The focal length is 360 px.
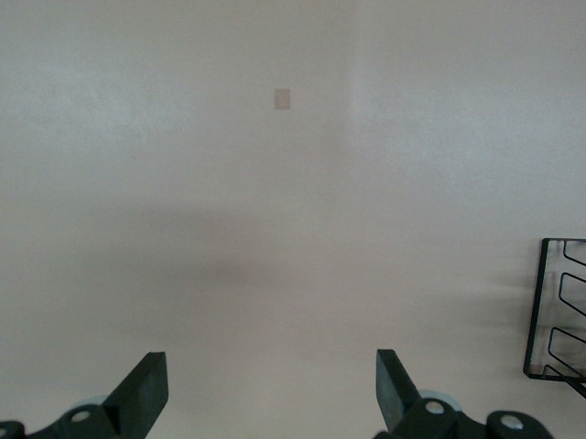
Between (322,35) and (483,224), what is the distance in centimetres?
36.6

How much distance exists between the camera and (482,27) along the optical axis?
0.488 meters

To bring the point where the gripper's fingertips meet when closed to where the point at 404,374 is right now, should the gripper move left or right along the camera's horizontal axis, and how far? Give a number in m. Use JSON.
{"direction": "right", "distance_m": 0.049}

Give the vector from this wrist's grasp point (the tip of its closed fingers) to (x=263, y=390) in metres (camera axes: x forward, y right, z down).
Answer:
(0.437, -0.045, 0.222)

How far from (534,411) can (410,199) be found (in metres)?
0.401

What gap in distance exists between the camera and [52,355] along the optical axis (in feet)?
2.048

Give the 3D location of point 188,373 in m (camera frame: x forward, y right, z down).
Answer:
(0.608, -0.186, 0.259)

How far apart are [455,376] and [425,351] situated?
0.065 m

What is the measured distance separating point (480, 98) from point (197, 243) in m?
0.477

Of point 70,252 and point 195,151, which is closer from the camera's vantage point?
point 195,151

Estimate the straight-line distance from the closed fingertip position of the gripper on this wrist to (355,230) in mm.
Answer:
399

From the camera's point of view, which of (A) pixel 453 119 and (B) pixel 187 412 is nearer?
(A) pixel 453 119

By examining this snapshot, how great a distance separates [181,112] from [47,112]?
0.723ft

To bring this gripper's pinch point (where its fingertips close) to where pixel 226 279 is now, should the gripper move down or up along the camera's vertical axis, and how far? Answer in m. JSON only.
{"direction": "down", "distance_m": 0.029}

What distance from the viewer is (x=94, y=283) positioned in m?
0.596

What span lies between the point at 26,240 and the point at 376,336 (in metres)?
0.606

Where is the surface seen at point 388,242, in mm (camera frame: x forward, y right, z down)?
(546, 143, 30)

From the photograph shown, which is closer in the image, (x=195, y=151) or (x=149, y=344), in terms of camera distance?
(x=195, y=151)

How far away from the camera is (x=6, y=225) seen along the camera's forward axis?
59.2 cm

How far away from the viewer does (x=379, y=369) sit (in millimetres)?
147

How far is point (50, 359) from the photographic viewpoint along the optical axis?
2.053ft

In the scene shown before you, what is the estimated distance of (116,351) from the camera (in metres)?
0.613

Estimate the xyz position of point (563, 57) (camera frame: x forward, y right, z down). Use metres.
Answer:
(0.486, 0.369, -0.230)

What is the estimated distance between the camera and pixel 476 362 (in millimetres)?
564

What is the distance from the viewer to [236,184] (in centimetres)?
55.0
